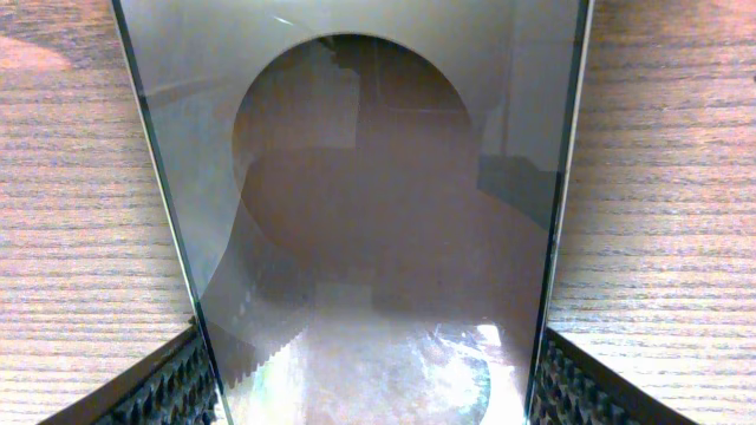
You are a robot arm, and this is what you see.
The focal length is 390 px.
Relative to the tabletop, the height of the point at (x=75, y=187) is 0.0 cm.
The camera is 7.7 cm above the tabletop.
